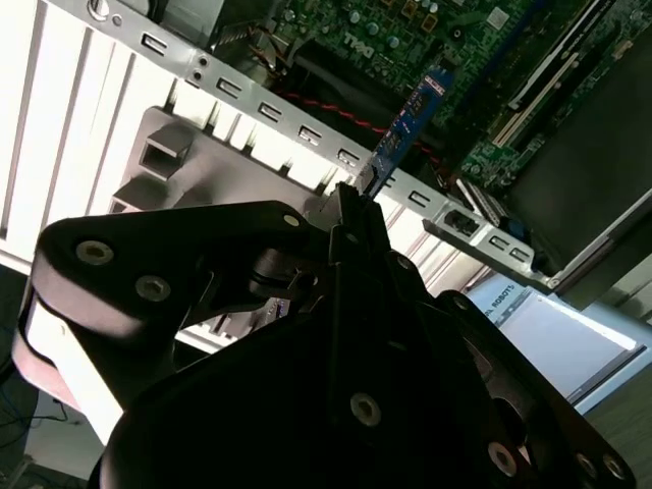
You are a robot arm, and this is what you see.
> The spot at (77, 228) and the spot at (188, 123): which of them is farther from the lens?
The spot at (188, 123), it's more distant.
> The spot at (439, 177) and the spot at (233, 175): which of them is farther from the lens?
The spot at (233, 175), it's more distant.
> What's the range from the camera to the spot at (124, 290)?
That's 7.2cm.
> the camera and the spot at (284, 325) more than 4cm apart?
yes
